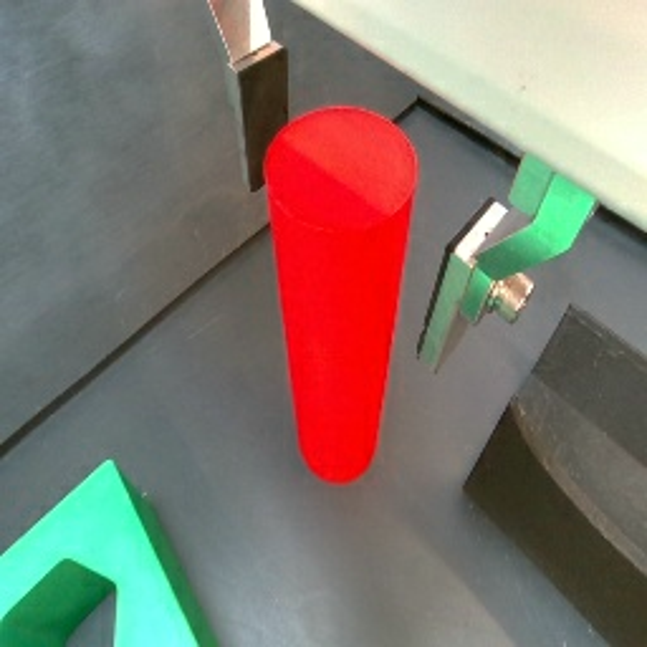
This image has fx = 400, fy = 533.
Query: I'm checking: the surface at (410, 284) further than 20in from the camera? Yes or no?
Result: no
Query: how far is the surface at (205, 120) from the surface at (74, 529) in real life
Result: around 8.9in
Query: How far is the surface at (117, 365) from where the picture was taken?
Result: around 11.0in
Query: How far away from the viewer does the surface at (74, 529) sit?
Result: around 7.0in
